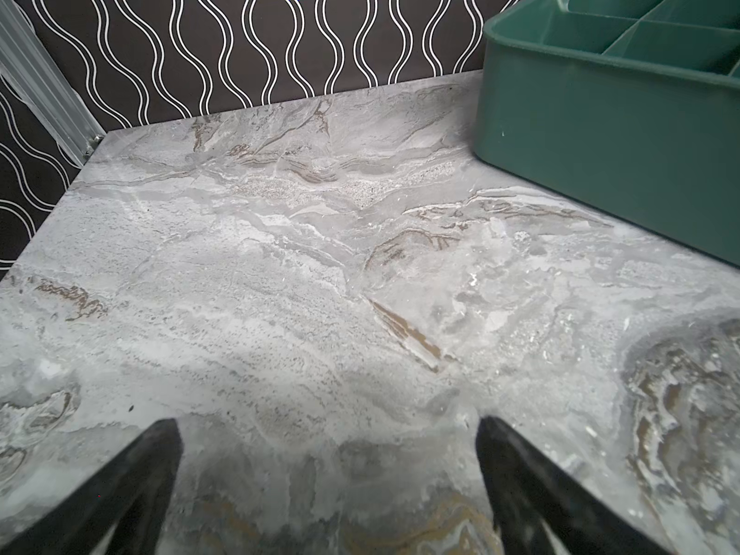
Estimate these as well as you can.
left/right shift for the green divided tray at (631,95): right: 0.153 m
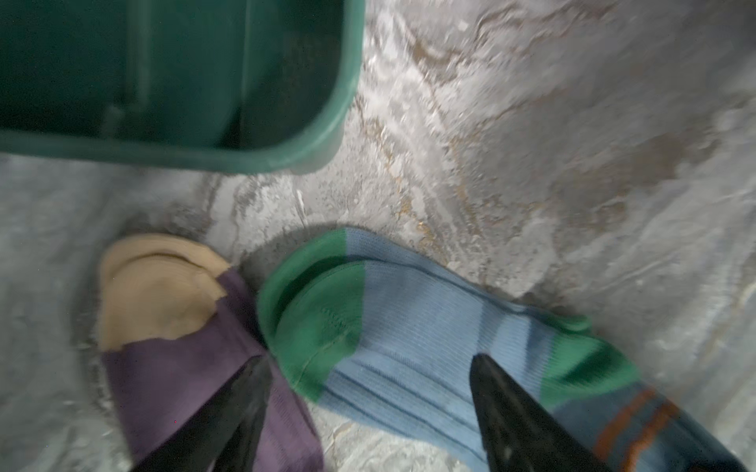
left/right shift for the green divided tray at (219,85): left: 0.081 m
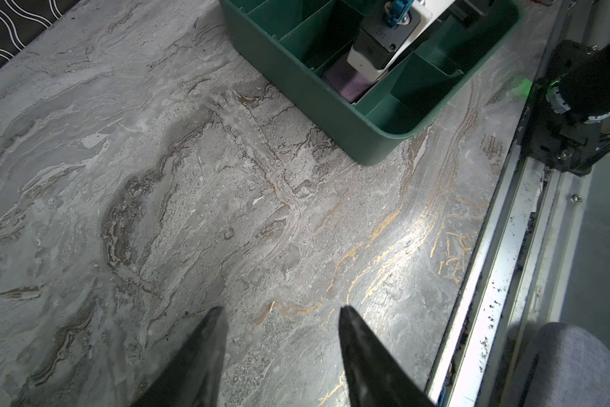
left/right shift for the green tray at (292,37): right: 0.015 m
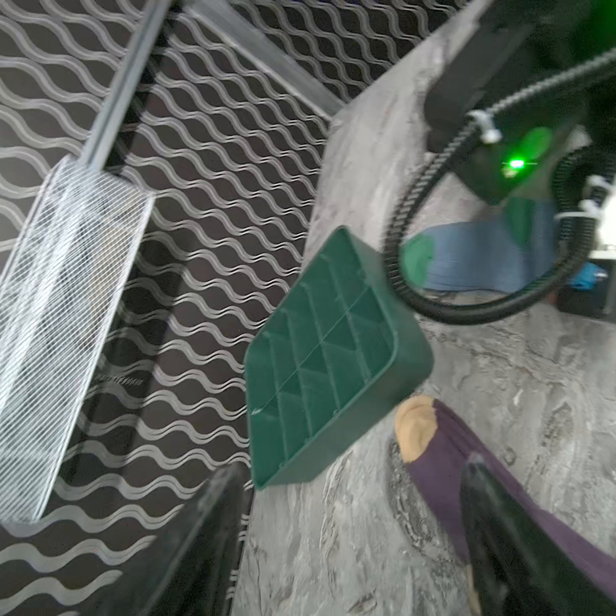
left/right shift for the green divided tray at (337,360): left: 0.016 m
